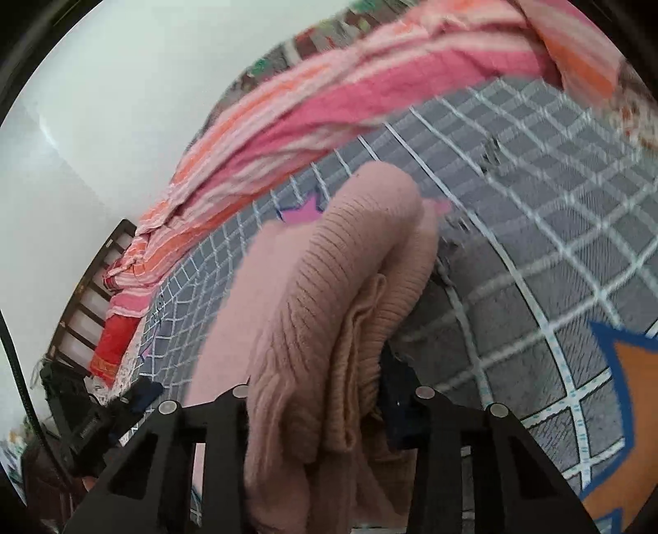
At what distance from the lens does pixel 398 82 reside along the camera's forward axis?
0.274 m

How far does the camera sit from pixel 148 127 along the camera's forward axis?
0.594 metres

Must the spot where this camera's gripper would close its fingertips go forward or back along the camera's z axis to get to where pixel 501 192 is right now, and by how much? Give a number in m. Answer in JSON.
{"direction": "forward", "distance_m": 0.039}

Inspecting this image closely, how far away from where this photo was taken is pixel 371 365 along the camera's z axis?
0.307 feet

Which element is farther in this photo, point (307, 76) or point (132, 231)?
point (132, 231)

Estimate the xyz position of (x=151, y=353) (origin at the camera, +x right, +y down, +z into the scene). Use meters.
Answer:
(-0.361, 0.145, 0.390)

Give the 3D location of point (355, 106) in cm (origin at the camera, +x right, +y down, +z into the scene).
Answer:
(3.3, -25.8, 31.2)

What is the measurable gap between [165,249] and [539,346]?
0.808 metres

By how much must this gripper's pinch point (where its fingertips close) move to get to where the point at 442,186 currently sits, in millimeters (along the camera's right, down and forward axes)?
(105, -127, 90)

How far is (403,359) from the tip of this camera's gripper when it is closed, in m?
0.042

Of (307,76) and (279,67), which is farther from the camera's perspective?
(279,67)

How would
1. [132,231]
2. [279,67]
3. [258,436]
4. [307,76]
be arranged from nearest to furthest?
1. [258,436]
2. [307,76]
3. [279,67]
4. [132,231]

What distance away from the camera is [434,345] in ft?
0.435

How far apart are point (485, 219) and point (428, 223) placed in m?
0.076

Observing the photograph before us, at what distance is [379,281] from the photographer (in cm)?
10.6

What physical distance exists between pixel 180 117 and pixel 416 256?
2.791 feet

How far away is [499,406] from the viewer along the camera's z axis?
0.221ft

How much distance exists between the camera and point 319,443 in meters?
0.073

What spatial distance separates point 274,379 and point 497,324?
0.112 m

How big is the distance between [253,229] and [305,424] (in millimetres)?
376

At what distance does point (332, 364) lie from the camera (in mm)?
87

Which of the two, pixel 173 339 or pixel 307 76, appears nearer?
pixel 307 76

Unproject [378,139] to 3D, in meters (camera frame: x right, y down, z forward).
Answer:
(0.062, -0.194, 0.308)

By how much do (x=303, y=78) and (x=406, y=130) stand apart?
21.2 cm

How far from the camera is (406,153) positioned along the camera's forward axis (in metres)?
0.273

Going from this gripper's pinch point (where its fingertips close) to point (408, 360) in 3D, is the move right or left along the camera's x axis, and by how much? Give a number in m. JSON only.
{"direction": "right", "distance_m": 0.042}

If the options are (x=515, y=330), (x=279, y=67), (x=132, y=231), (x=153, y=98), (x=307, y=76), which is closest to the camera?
(x=515, y=330)
